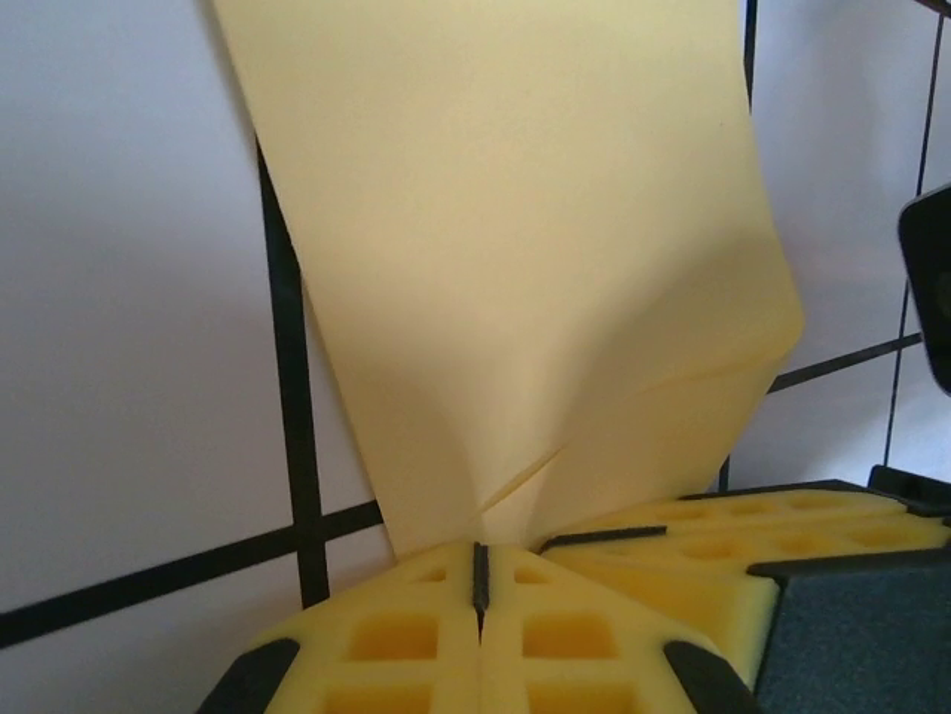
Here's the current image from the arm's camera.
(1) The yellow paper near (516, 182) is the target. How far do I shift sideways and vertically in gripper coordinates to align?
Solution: 0.5 cm to the right and 5.7 cm up
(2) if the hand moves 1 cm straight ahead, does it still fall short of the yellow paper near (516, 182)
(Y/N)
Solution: Y
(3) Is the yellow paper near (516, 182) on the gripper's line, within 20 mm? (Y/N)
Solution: N
